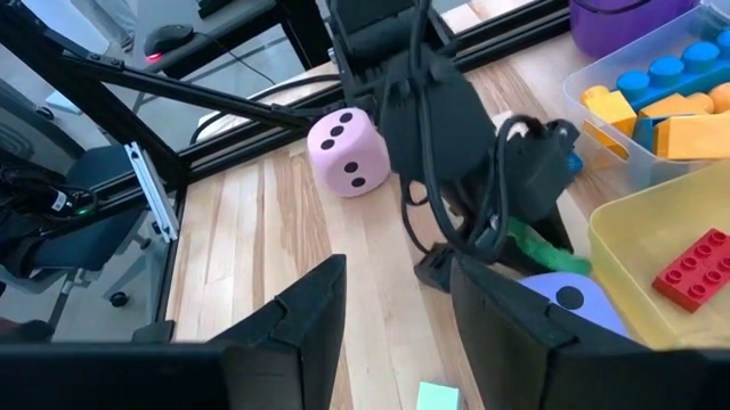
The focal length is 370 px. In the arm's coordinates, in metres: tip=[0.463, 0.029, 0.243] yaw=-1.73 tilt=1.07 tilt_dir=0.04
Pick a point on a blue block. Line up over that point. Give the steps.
Blue block: at (690, 74)
Where the gripper would land: below the image
Offset right in the image ≈ 0.250 m
Offset up in the image ≈ 0.269 m
Image right, in the arm's axes = (cos(yaw), sin(yaw)) = (cos(-1.73), sin(-1.73)) = (-0.159, -0.987)
Image up, in the arm's axes = (-sin(yaw), cos(yaw)) = (0.987, -0.159)
Move = offset right × image right + offset up × image up = 0.250 × (-0.159, -0.987) + 0.269 × (0.987, -0.159) = (0.226, -0.290) m
New position = tip + move = (0.463, 0.029) + (0.226, -0.290) = (0.689, -0.261) m
Distance to move = √(0.226² + (-0.290)²) = 0.368 m
Lined up to begin with (within 0.02 m)? 0.368 ≥ 0.02, so no
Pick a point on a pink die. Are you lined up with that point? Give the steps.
Pink die: at (346, 144)
Where the gripper would land: below the image
Offset right in the image ≈ -0.093 m
Offset up in the image ≈ 0.260 m
Image right, in the arm's axes = (cos(yaw), sin(yaw)) = (cos(-1.73), sin(-1.73)) = (-0.159, -0.987)
Image up, in the arm's axes = (-sin(yaw), cos(yaw)) = (0.987, -0.159)
Move = offset right × image right + offset up × image up = -0.093 × (-0.159, -0.987) + 0.260 × (0.987, -0.159) = (0.271, 0.050) m
New position = tip + move = (0.463, 0.029) + (0.271, 0.050) = (0.734, 0.079) m
Distance to move = √(0.271² + 0.050²) = 0.276 m
Lined up (within 0.02 m)? 0.276 ≥ 0.02, so no
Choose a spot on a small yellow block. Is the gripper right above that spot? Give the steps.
Small yellow block: at (690, 137)
Where the gripper would land: below the image
Offset right in the image ≈ 0.185 m
Offset up in the image ≈ 0.154 m
Image right, in the arm's axes = (cos(yaw), sin(yaw)) = (cos(-1.73), sin(-1.73)) = (-0.159, -0.987)
Image up, in the arm's axes = (-sin(yaw), cos(yaw)) = (0.987, -0.159)
Move = offset right × image right + offset up × image up = 0.185 × (-0.159, -0.987) + 0.154 × (0.987, -0.159) = (0.123, -0.207) m
New position = tip + move = (0.463, 0.029) + (0.123, -0.207) = (0.586, -0.178) m
Distance to move = √(0.123² + (-0.207)²) = 0.241 m
Lined up (within 0.02 m)? 0.241 ≥ 0.02, so no
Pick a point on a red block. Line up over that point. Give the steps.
Red block: at (692, 278)
Where the gripper would land: below the image
Offset right in the image ≈ 0.174 m
Offset up in the image ≈ 0.082 m
Image right, in the arm's axes = (cos(yaw), sin(yaw)) = (cos(-1.73), sin(-1.73)) = (-0.159, -0.987)
Image up, in the arm's axes = (-sin(yaw), cos(yaw)) = (0.987, -0.159)
Move = offset right × image right + offset up × image up = 0.174 × (-0.159, -0.987) + 0.082 × (0.987, -0.159) = (0.053, -0.185) m
New position = tip + move = (0.463, 0.029) + (0.053, -0.185) = (0.516, -0.156) m
Distance to move = √(0.053² + (-0.185)²) = 0.192 m
Lined up to begin with (within 0.02 m)? 0.192 ≥ 0.02, so no
